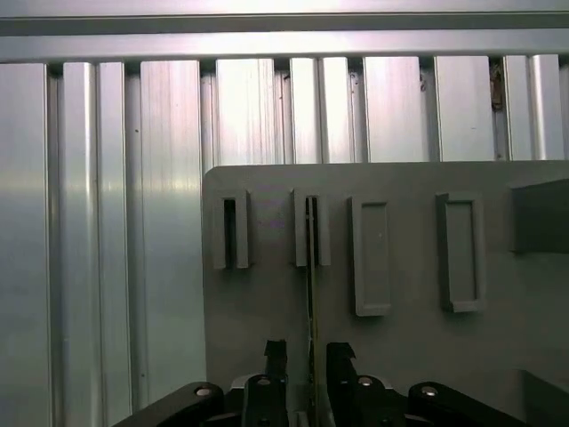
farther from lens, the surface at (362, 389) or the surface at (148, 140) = The surface at (148, 140).
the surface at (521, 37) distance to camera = 19.5 cm.
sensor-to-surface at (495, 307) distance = 18.0 cm.
